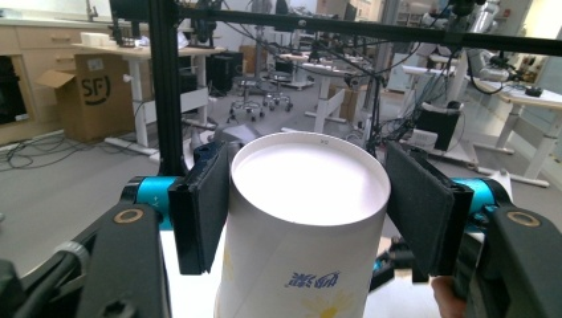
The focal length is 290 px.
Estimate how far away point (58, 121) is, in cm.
230.3
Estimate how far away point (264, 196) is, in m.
0.08
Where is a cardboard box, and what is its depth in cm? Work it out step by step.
Location: (94, 101)
Edges: (76, 55), (101, 139)
Apparent size = √((101 - 76)² + (139 - 55)²) = 88 px
Physical size ≈ 62.9 cm
Distance from the camera = focal length · physical size / apparent size = 290 · 62.9 / 88 = 207.3 cm
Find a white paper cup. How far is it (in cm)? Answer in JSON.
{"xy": [298, 244], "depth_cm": 7.1}
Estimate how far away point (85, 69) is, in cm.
199.5
